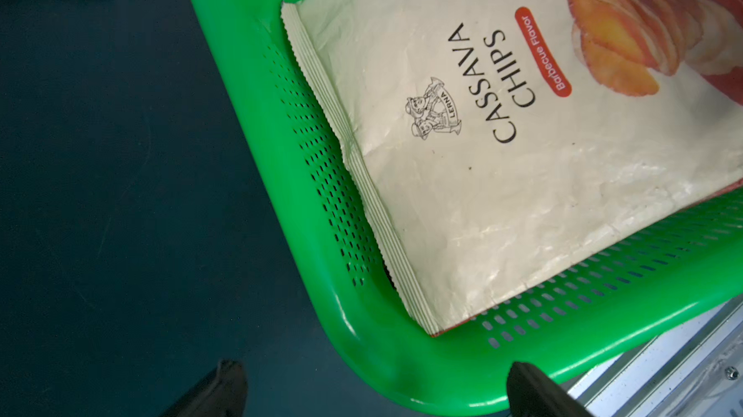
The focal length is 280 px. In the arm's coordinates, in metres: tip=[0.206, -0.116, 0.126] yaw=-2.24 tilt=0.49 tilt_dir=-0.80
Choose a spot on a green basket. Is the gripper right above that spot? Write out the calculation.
Green basket: at (371, 381)
Where the gripper would land: (374, 349)
Error right in the image ≈ -0.002 m
Error up in the image ≈ -0.012 m
Image right, in the arm's axes = (cos(yaw), sin(yaw)) = (cos(-2.24), sin(-2.24)) = (-0.620, -0.784)
Image up, in the arm's axes = (-sin(yaw), cos(yaw)) = (0.784, -0.620)
Move = error right × image right + error up × image up = -0.002 × (-0.620, -0.784) + (-0.012) × (0.784, -0.620) = (-0.008, 0.009) m
Target = tip + move = (0.206, -0.116) + (-0.008, 0.009) = (0.198, -0.107) m
Length of the move = √((-0.008)² + 0.009²) = 0.012 m
Lined up (within 0.02 m)? 0.012 < 0.02, so yes
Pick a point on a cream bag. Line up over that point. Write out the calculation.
Cream bag: at (457, 186)
Where the gripper would land: (374, 349)
Error right in the image ≈ 0.043 m
Error up in the image ≈ 0.068 m
Image right, in the arm's axes = (cos(yaw), sin(yaw)) = (cos(-2.24), sin(-2.24)) = (-0.620, -0.784)
Image up, in the arm's axes = (-sin(yaw), cos(yaw)) = (0.784, -0.620)
Move = error right × image right + error up × image up = 0.043 × (-0.620, -0.784) + 0.068 × (0.784, -0.620) = (0.027, -0.076) m
Target = tip + move = (0.206, -0.116) + (0.027, -0.076) = (0.233, -0.192) m
Length of the move = √(0.027² + (-0.076)²) = 0.081 m
Lined up to begin with (within 0.02 m)? 0.081 ≥ 0.02, so no
